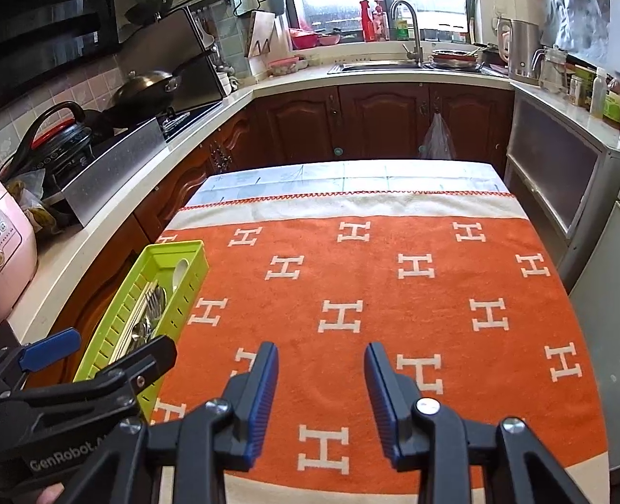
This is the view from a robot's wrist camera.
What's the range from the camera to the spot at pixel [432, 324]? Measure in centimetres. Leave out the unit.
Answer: 29.6
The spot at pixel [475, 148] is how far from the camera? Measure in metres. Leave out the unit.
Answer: 1.084
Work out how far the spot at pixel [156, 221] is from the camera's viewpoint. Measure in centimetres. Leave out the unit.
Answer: 62.2
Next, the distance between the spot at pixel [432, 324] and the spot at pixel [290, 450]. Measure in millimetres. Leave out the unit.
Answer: 196
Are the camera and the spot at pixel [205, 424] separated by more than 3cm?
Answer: Yes
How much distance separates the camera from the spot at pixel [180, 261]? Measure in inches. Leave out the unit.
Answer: 15.6
